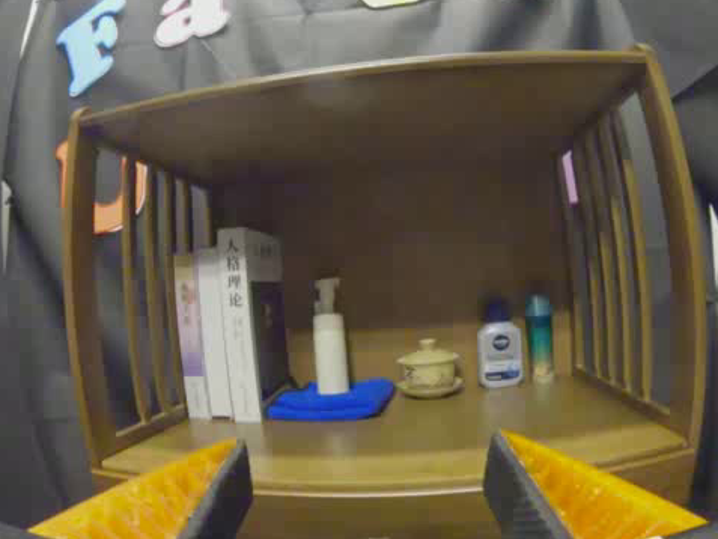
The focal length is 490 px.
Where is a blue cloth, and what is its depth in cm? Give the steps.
Pixel: (300, 404)
Endpoints: (269, 408), (392, 396)
Size in the image = √((392 - 269)² + (408 - 396)²) = 124 px
Actual size ≈ 15.6 cm
Distance = focal length · actual size / size in the image = 490 · 15.6 / 124 = 61.6 cm
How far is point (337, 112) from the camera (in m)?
0.480
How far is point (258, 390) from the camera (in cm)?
55.8
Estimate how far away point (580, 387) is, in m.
0.577
